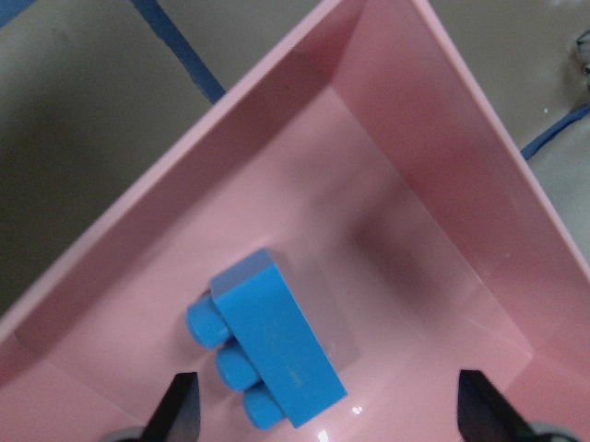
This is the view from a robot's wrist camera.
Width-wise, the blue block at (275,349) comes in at 5.8 centimeters.
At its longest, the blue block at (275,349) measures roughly 9.8 centimeters.
